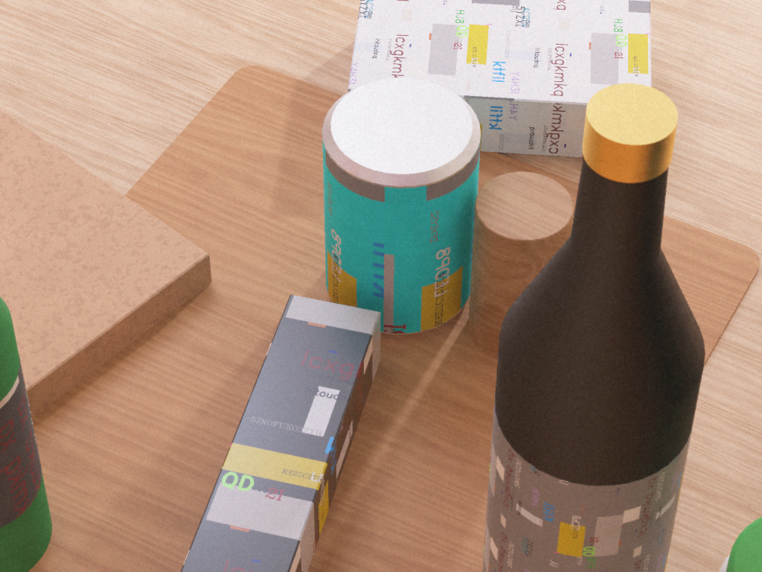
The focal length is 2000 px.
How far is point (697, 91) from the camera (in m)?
1.115
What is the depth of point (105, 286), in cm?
98.1
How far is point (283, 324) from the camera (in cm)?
94.5
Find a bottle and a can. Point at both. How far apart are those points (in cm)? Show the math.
Bottle: at (598, 368), depth ≈ 70.4 cm
Can: at (400, 202), depth ≈ 91.6 cm
Difference in the image plane ≈ 9.5 cm
Depth difference = 91.6 - 70.4 = 21.2 cm
Straight-line distance = √(difference in the image plane² + depth difference²) = √(9.5² + 21.2²) = 23.2 cm
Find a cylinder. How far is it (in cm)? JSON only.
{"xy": [512, 246], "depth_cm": 91.8}
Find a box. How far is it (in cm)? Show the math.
Pixel: (510, 60)
Opposite edges: (350, 78), (650, 78)
Size in pixels = 650 - 350 = 300 px
Real size ≈ 16.0 cm
Depth = focal length · real size / size in pixels = 2000 · 16.0 / 300 = 106.7 cm
